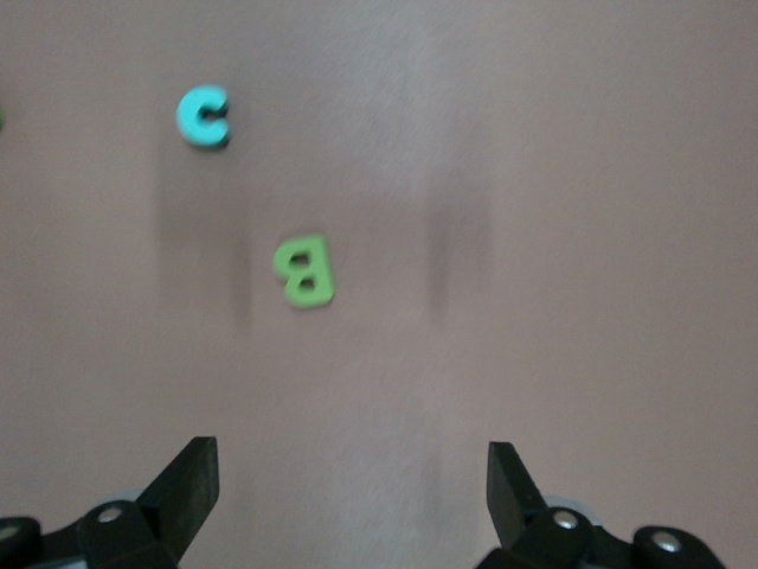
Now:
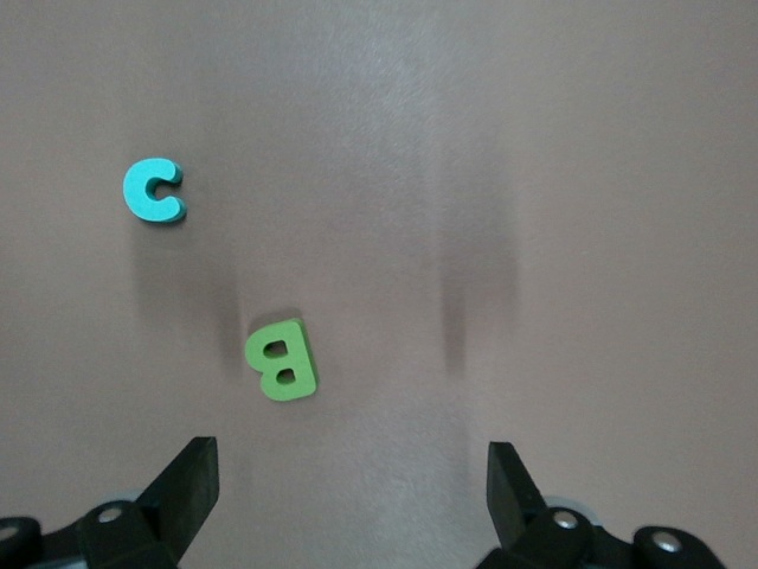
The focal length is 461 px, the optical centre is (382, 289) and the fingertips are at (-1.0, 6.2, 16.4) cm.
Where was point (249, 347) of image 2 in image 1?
[277, 258]
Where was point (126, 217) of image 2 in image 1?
[175, 140]
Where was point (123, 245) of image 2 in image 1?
[170, 167]
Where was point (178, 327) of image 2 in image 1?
[213, 243]
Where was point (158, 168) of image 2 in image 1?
[210, 94]
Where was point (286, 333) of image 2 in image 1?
[310, 246]
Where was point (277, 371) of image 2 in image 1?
[300, 280]
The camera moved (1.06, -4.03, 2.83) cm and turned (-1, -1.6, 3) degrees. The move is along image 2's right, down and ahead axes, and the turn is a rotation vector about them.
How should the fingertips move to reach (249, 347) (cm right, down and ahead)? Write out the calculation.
Match in image 1: (277, 258)
Lens distortion: small
With the camera's turn undone = (277, 258) rotated by (1, 1.6, -3) degrees = (289, 255)
Parallax in y = 255 − 347 = -92 px
Pixels from centre = 255 − 289 = -34 px
Depth = (focal length × move down − pixels from centre × move ahead) ÷ parallax = (461 × (-4.03) − (-34) × 2.83) ÷ (-92) = (-1857.83 − (-96.22)) ÷ (-92) = -1761.61 ÷ (-92) = 19.1 cm
Right of the camera = (x − centre x) × depth ÷ focal length = (249 − 382) × 19.1 ÷ 461 = -5.5 cm
Down from the camera = (y − centre y) × depth ÷ focal length = (347 − 289) × 19.1 ÷ 461 = 2.4 cm
Offset = (right, down, depth) − fingertips = (-5.5, 2.4, 19.1) − (-1.0, 6.2, 16.4) = (-4.5, -3.8, 2.7) cm
Between the fingers? no
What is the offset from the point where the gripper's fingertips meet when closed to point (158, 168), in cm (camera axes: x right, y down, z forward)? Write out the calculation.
Match in image 1: (210, 94)
Lens distortion: small
With the camera's turn undone = (210, 94) rotated by (1, 1.6, -3) degrees = (213, 95)
Parallax in y = 95 − 168 = -73 px
Pixels from centre = 95 − 289 = -194 px
Depth = (focal length × move down − pixels from centre × move ahead) ÷ parallax = (461 × (-4.03) − (-194) × 2.83) ÷ (-73) = (-1857.83 − (-549.02)) ÷ (-73) = -1308.81 ÷ (-73) = 17.9 cm
Right of the camera = (x − centre x) × depth ÷ focal length = (158 − 382) × 17.9 ÷ 461 = -8.7 cm
Down from the camera = (y − centre y) × depth ÷ focal length = (168 − 289) × 17.9 ÷ 461 = -4.7 cm
Offset = (right, down, depth) − fingertips = (-8.7, -4.7, 17.9) − (-1.0, 6.2, 16.4) = (-7.7, -10.9, 1.5) cm
Between the fingers? no
